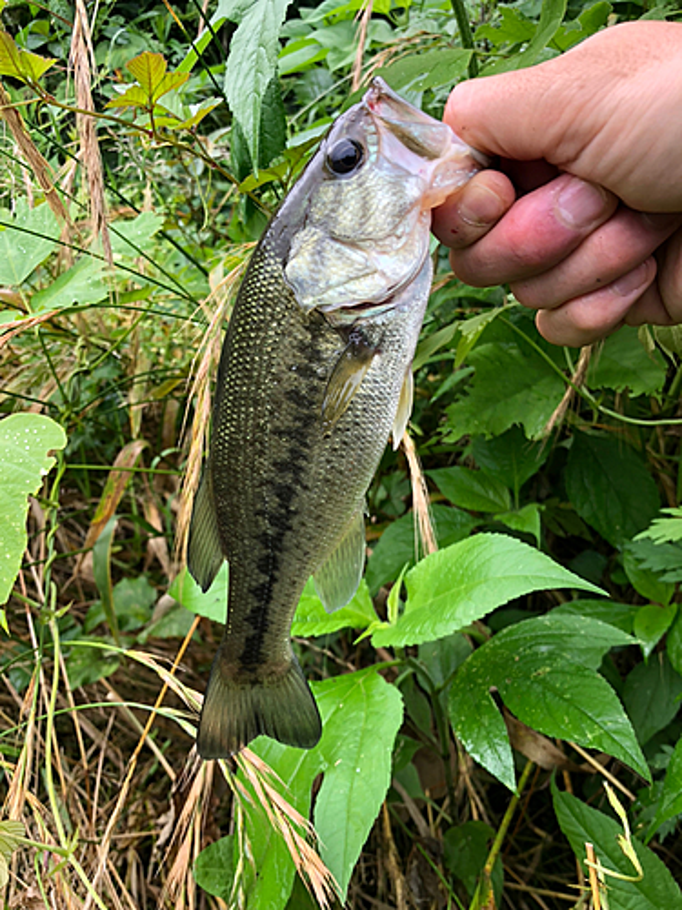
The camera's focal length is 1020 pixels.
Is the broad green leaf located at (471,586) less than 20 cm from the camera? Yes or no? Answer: no
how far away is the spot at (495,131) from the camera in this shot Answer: The depth is 39.0 cm.
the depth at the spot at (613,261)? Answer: I'd say 41.4 cm.
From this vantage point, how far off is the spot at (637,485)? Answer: 54.8 cm from the camera.
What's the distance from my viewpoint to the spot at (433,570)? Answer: It's about 45.3 cm away.
